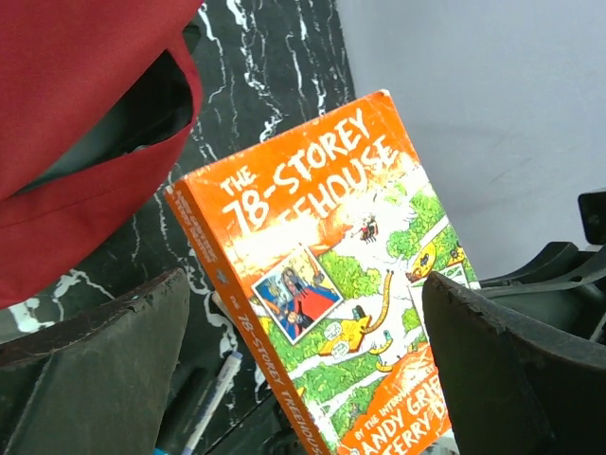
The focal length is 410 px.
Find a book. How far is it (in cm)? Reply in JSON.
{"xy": [313, 220], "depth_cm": 22.2}
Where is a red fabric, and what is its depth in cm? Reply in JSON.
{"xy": [29, 63], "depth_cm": 21.3}
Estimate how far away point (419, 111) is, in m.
0.64
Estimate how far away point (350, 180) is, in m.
0.23
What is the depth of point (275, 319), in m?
0.21
